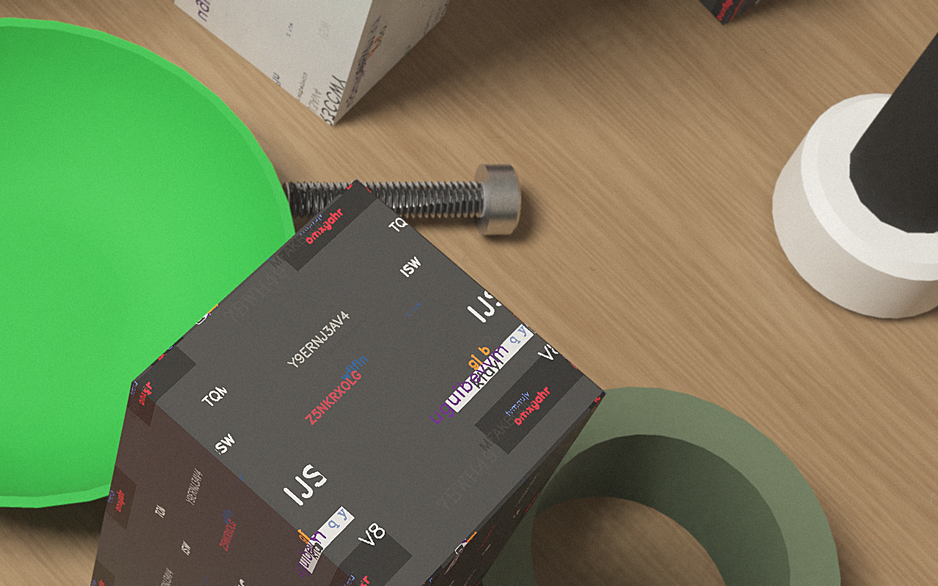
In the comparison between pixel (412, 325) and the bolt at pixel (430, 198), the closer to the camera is pixel (412, 325).
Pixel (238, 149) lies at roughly 63.6 cm from the camera.
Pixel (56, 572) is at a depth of 60.3 cm.
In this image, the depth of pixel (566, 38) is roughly 73.1 cm.
